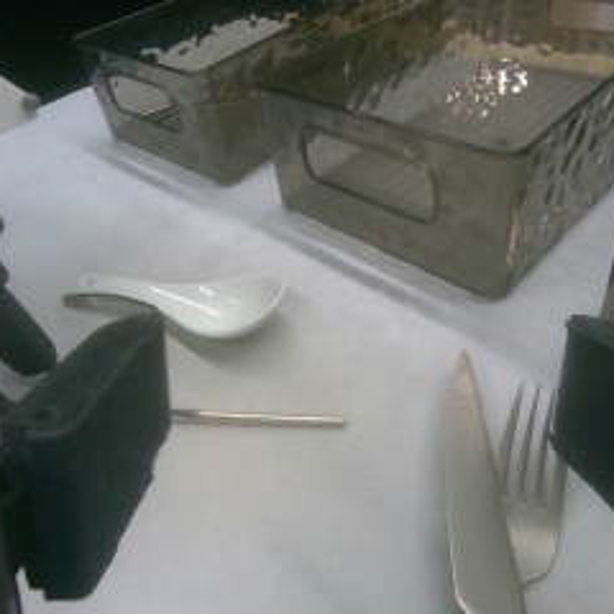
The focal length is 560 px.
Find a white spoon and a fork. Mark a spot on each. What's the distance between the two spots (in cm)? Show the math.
White spoon: pixel (218, 310), depth ≈ 27.6 cm
Fork: pixel (533, 484), depth ≈ 19.2 cm
Offset across the image ≈ 13.7 cm
Depth offset = 27.6 − 19.2 = 8.4 cm
Distance = √(offset across the image² + depth offset²) = √(13.7² + 8.4²) = 16.1 cm
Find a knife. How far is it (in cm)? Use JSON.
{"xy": [479, 543], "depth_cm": 17.0}
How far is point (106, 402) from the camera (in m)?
0.073
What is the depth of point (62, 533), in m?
0.066
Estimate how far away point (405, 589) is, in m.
0.173
